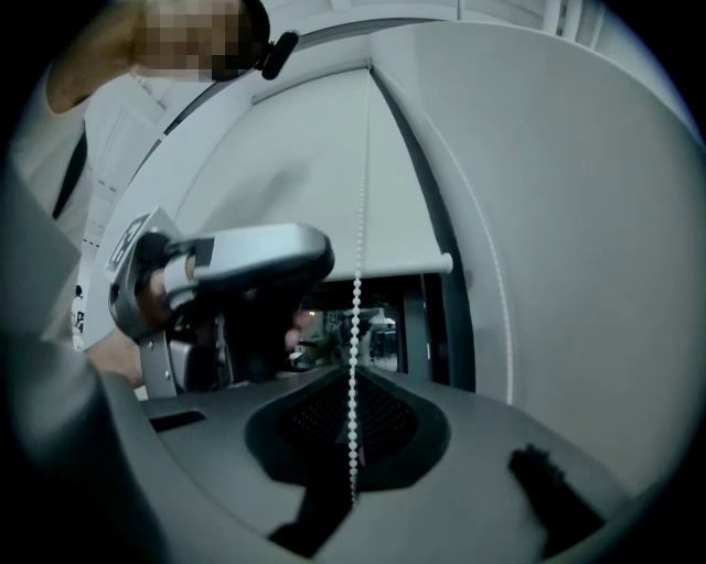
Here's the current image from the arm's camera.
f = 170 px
Between point (447, 296) and point (303, 238), the greater distance from the camera belongs to point (447, 296).
From where the picture was taken, point (255, 260) is about 8 cm away.
From the lens, point (288, 275) is about 10 cm away.
